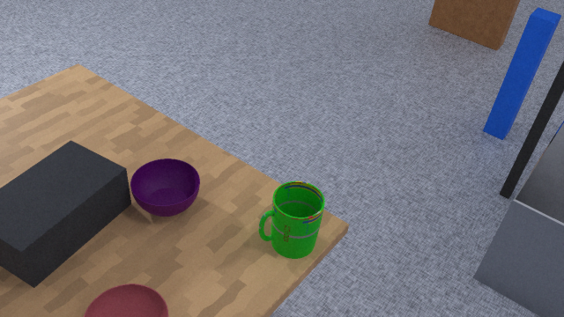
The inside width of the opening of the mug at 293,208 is 9.1 cm.
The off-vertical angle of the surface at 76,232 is 0 deg.
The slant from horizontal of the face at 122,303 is 35 deg.
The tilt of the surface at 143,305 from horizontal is 31 deg.
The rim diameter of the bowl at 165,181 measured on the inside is 13.5 cm.
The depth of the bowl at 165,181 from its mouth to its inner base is 5.9 cm.
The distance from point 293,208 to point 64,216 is 42.4 cm.
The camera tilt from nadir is 49 deg.
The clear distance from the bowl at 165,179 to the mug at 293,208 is 15.2 cm.
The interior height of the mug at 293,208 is 11.5 cm.
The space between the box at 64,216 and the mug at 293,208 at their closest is 28.2 cm.
